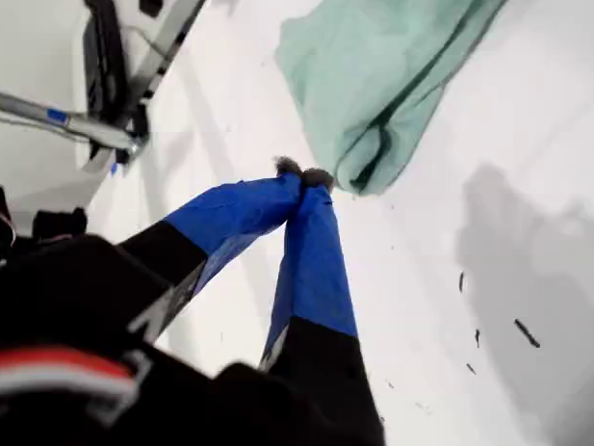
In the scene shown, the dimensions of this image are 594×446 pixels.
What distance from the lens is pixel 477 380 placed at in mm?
223

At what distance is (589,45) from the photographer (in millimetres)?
204

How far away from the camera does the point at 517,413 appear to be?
20.8 centimetres

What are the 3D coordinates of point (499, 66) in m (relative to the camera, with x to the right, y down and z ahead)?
(0.100, -0.077, 0.236)

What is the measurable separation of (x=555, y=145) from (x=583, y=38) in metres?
0.047

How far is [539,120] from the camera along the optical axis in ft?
0.714

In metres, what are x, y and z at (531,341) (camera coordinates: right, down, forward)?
(0.103, 0.052, 0.209)

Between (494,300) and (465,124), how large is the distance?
0.091 metres

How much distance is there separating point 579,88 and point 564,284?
85 mm

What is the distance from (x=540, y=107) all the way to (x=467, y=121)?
3.6 centimetres

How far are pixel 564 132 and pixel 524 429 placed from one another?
0.425ft

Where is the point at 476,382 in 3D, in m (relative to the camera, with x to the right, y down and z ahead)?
(0.084, 0.075, 0.224)

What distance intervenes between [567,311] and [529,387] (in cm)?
3.7

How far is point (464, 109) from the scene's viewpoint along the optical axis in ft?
0.817

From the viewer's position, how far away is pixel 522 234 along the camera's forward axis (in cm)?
21.7

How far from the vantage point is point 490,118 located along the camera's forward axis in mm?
237

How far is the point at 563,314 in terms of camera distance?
19.9cm

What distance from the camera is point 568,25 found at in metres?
0.212
